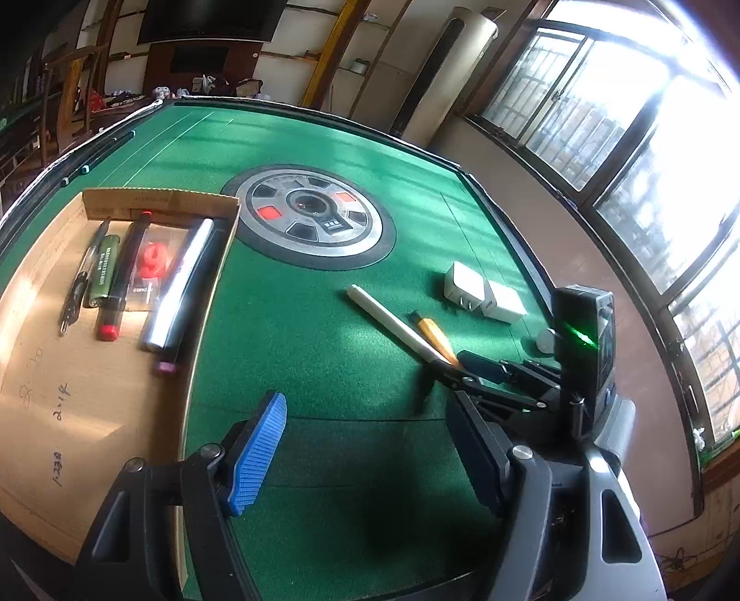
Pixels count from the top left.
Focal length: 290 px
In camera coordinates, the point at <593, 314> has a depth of 11 cm.
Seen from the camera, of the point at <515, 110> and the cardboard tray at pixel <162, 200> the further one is the point at <515, 110>.
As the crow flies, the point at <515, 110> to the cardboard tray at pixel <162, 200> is 229 cm.
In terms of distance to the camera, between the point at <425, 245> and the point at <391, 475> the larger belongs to the point at <425, 245>.
